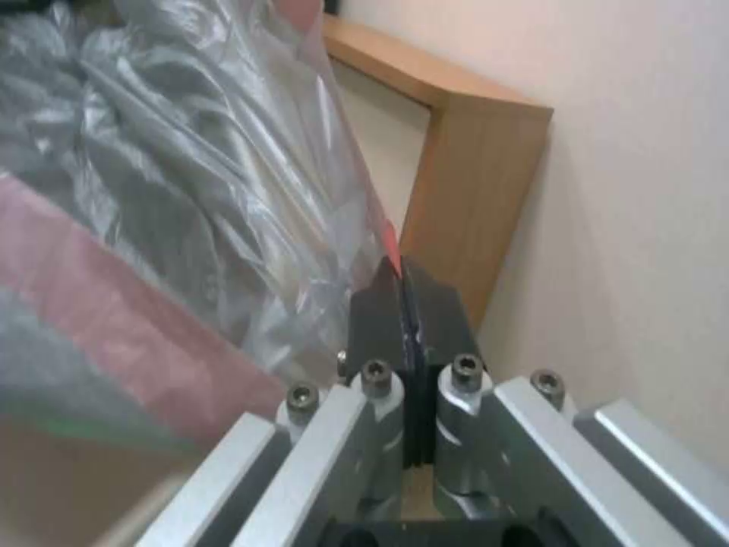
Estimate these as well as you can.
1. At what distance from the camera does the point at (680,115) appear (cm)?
~44.6 centimeters.
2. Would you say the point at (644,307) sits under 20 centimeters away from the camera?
No.
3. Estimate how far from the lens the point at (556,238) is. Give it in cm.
~56.8 centimeters.
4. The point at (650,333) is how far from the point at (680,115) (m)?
~0.215 meters.
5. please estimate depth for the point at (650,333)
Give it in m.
~0.500 meters.
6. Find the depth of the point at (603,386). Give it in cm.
~54.8 centimeters.
